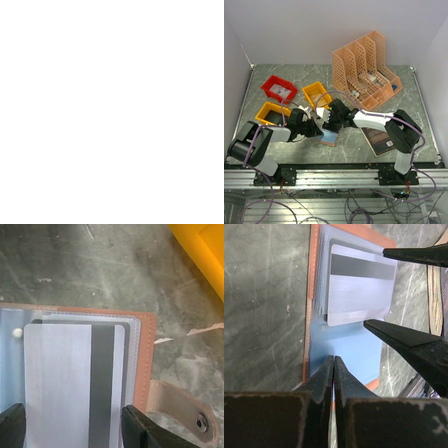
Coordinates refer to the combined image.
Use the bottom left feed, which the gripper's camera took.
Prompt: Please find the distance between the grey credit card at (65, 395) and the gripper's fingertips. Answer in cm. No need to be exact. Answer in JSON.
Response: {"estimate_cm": 1}

